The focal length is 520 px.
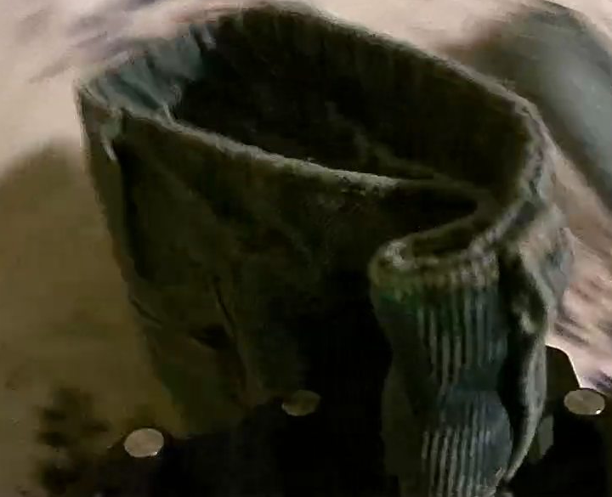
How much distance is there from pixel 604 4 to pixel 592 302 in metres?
0.67

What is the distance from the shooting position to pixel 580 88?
35.9cm

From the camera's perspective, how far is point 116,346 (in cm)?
23.8

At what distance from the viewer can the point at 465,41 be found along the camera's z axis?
1.535ft

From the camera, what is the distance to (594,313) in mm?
366

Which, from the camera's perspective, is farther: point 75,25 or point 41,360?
point 75,25

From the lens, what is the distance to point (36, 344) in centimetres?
22.2

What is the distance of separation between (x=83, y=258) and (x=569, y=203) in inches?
13.72

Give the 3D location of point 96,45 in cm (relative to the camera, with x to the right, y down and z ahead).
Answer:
(-14.4, -12.2, 30.2)

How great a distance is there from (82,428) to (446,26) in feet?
1.51

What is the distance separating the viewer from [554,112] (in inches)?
13.62

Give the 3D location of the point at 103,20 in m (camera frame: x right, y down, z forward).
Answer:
(-0.146, -0.144, 0.311)

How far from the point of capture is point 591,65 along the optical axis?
383 mm

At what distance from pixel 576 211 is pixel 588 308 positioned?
8.1cm

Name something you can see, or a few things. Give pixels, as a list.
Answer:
- pants [332, 184]

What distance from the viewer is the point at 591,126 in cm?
35.1
